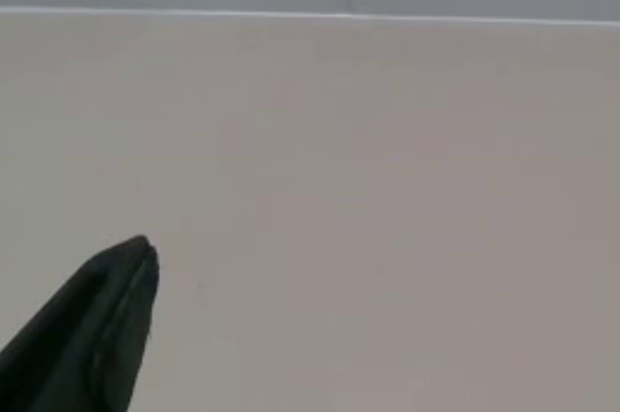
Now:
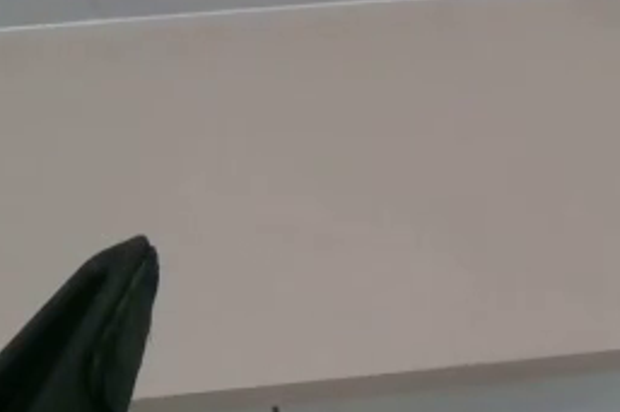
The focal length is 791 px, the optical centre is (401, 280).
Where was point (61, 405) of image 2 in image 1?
on the gripper
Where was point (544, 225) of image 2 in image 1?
out of view
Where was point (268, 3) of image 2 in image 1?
[525, 16]
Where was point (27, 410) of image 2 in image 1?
on the gripper
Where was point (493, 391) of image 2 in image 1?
out of view
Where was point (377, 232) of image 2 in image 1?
out of view
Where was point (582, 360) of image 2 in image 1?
out of view
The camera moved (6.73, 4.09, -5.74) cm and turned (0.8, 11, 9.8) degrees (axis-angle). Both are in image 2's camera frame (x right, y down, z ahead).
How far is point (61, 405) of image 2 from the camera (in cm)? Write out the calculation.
Match in image 1: it moves with the camera, so can't triangulate
Depth by eye ≈ 8.7 cm
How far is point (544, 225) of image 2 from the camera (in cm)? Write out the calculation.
Match in image 1: out of view, so can't triangulate
Depth by eye ≈ 48.6 cm
